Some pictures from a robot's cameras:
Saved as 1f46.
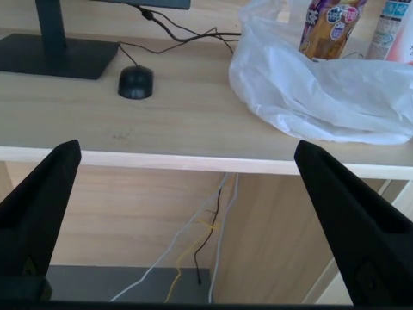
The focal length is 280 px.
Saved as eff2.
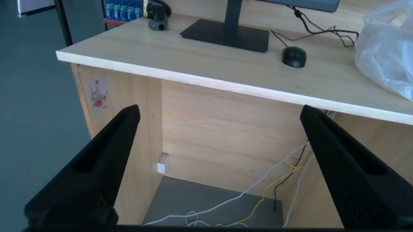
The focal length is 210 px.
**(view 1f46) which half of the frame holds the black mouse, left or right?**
left

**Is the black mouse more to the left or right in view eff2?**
right

